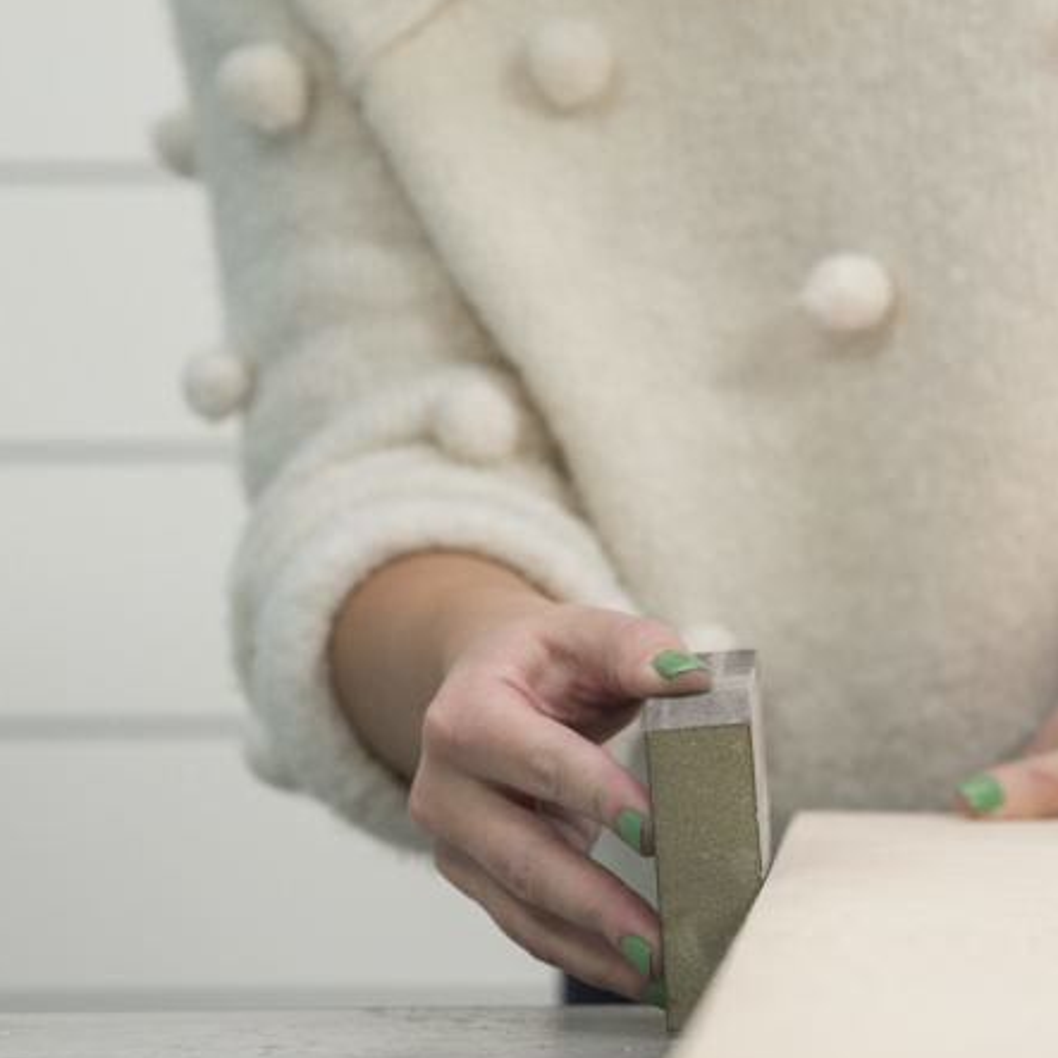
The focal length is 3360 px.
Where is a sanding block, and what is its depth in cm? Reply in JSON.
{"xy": [705, 822], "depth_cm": 102.4}
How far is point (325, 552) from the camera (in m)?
1.323
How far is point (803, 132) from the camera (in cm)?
138.2
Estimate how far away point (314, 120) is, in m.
1.402
